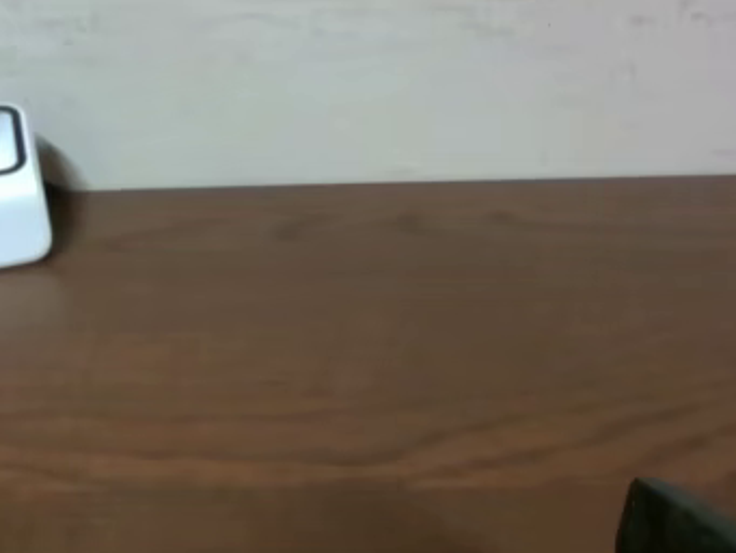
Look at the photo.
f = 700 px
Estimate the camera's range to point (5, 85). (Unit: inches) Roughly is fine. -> About 21 in.
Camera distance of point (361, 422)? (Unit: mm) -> About 350 mm.
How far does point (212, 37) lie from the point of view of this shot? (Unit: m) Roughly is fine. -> About 0.53 m.
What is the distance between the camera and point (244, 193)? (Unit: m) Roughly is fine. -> About 0.58 m.
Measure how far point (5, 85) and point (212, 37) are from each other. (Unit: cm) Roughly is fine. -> About 17 cm.
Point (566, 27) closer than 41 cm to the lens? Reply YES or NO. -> NO.
